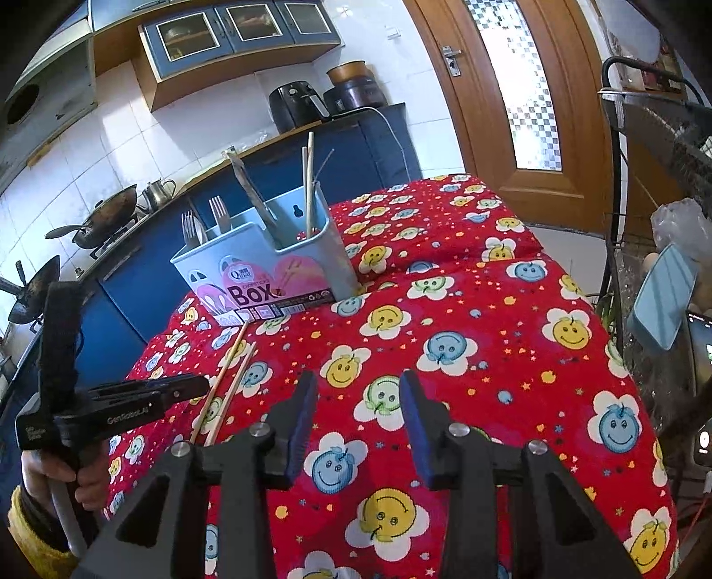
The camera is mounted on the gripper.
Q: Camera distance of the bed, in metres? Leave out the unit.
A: Not in view
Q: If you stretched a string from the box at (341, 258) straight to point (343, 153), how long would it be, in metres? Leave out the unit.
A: 1.009
